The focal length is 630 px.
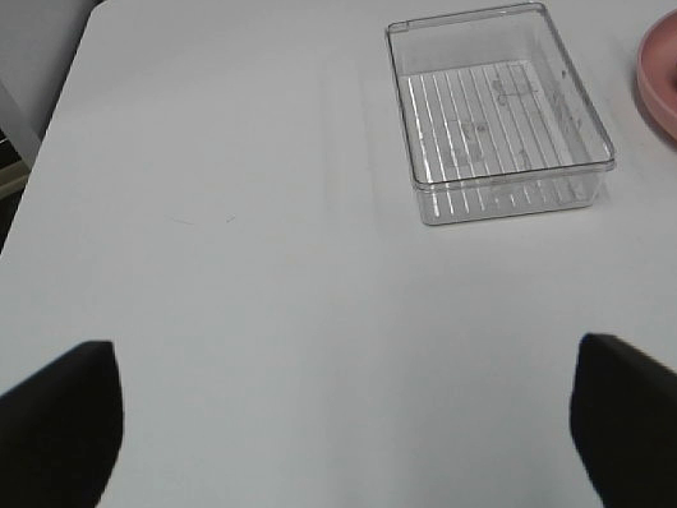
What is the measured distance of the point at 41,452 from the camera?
9.4 centimetres

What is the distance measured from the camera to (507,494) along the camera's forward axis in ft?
1.10

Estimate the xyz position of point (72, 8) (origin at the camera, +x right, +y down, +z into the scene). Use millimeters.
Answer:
(-274, -254, 644)

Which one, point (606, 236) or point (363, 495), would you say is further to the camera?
point (606, 236)

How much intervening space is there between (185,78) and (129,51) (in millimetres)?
82

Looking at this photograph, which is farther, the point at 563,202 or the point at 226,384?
the point at 563,202

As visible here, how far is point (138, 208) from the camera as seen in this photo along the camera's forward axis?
0.49 metres

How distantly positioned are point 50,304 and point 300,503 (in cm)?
22.8

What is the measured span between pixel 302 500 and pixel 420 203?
20.6 cm

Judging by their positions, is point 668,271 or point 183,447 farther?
point 668,271

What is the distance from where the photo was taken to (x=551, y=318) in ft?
1.30

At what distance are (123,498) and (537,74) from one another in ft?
1.45

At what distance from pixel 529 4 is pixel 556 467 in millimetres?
359

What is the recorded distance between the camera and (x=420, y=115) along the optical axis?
52.1cm

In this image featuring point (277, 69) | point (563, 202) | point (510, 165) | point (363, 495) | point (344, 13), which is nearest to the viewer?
point (363, 495)

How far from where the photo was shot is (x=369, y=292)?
42.2cm

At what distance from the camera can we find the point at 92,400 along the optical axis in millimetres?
109

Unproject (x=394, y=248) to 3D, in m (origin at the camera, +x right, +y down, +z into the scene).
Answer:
(0.039, -0.004, 0.442)

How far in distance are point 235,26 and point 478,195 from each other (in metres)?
0.34

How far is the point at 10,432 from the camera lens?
87 mm

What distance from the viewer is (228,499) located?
353mm

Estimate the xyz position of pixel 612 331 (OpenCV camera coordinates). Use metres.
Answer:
(0.166, 0.046, 0.385)

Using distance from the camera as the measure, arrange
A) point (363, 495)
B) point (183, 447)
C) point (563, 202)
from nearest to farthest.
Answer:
point (363, 495) < point (183, 447) < point (563, 202)
